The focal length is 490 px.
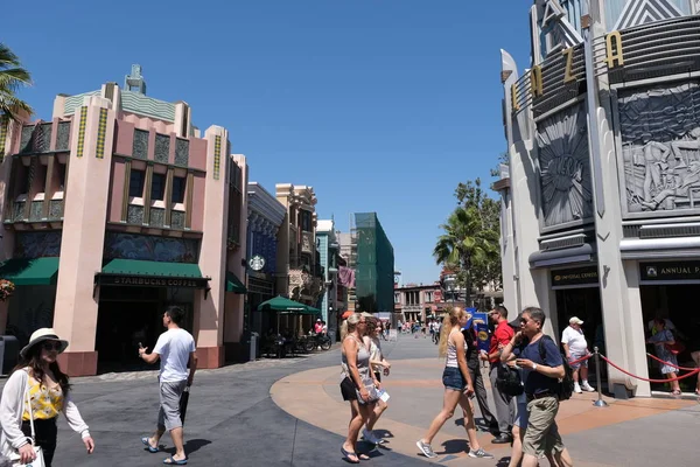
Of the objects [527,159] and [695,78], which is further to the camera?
[527,159]

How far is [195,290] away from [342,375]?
1298 cm

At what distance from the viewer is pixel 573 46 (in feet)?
38.4

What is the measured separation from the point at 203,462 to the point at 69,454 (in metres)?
1.80

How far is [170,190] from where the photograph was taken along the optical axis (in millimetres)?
17297

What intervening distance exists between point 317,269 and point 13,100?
23995 millimetres

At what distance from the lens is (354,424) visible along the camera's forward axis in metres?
5.80

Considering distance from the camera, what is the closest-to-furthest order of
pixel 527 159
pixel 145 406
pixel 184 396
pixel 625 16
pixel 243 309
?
1. pixel 184 396
2. pixel 145 406
3. pixel 625 16
4. pixel 527 159
5. pixel 243 309

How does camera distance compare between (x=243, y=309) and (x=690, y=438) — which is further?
(x=243, y=309)

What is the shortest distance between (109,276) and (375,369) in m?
11.6

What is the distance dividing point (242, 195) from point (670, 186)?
15572mm

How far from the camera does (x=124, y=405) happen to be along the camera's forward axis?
379 inches

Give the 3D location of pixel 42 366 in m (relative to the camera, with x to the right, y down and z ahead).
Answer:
(-2.38, 1.03, 3.77)

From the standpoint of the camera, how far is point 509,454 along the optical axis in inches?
241

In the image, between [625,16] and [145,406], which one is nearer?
[145,406]

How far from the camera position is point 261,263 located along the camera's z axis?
23344 mm

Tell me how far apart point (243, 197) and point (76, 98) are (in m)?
7.21

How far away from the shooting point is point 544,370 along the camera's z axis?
4.44 meters

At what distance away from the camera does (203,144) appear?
1823 centimetres

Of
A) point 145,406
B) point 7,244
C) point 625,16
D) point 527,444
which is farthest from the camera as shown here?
point 7,244

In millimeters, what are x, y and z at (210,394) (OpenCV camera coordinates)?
(-3201, 3684, 11172)

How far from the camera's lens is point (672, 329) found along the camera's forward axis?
35.0ft

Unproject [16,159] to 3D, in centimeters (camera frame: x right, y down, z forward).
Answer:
(-1133, -252, 1655)
